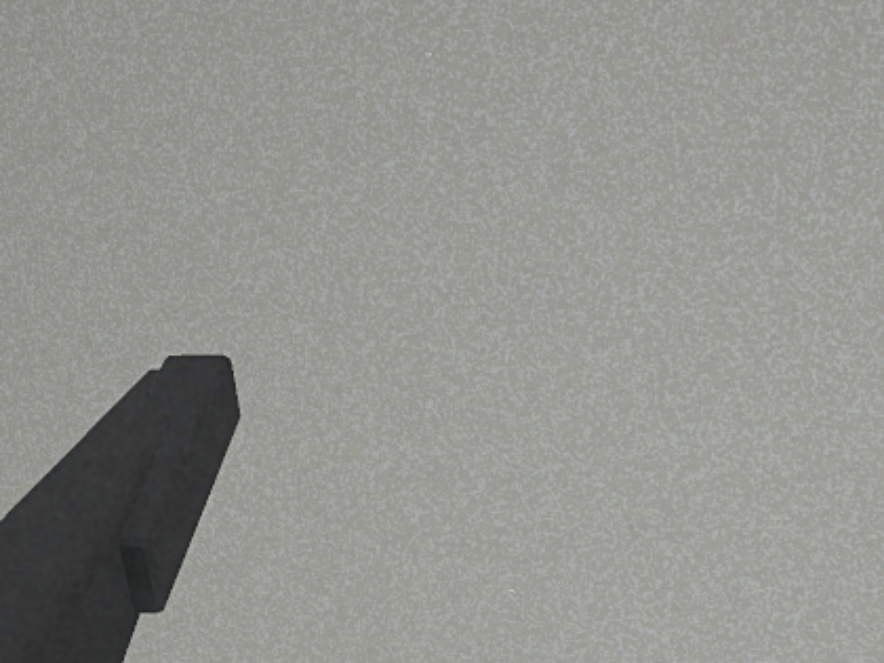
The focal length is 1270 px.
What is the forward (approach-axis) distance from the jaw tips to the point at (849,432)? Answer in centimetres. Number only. 17.1
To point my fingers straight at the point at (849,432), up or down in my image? down
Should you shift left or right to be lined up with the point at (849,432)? right
